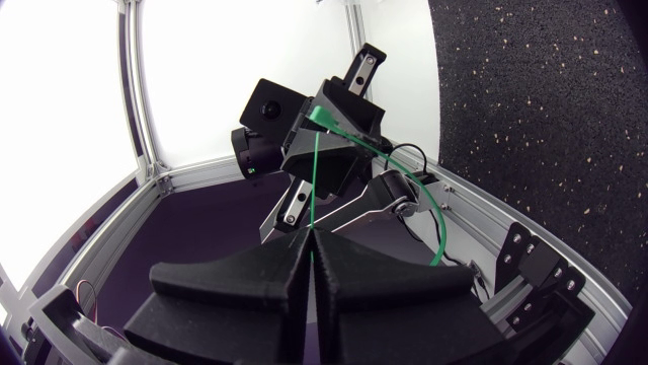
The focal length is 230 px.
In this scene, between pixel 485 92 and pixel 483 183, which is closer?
pixel 485 92

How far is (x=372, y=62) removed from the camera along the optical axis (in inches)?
6.43

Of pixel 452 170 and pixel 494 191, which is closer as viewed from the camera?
pixel 494 191

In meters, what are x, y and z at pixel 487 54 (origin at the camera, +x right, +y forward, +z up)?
(0.258, 0.238, 0.174)

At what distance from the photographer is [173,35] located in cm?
55.2

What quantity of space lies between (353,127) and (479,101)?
32.7 centimetres

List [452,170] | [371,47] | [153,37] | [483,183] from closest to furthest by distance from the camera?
[371,47] < [483,183] < [452,170] < [153,37]

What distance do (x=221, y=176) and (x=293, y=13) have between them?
0.579 meters

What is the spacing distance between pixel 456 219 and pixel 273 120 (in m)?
0.378

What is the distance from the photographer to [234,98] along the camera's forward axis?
67.2cm

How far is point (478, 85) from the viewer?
0.279m

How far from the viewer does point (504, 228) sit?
0.250 meters

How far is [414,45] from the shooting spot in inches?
16.66

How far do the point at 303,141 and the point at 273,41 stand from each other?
64.0cm

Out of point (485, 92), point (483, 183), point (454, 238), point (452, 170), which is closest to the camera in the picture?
point (485, 92)

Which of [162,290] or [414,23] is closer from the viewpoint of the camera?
[162,290]

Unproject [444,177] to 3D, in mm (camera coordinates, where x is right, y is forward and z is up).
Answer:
(247, 388, -13)

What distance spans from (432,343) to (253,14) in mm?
795

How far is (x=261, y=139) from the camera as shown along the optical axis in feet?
0.799

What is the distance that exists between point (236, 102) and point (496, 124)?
682mm

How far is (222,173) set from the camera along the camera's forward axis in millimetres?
705

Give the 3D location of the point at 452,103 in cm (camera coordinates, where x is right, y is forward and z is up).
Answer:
(25.0, 35.3, 12.2)

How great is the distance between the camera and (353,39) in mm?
649
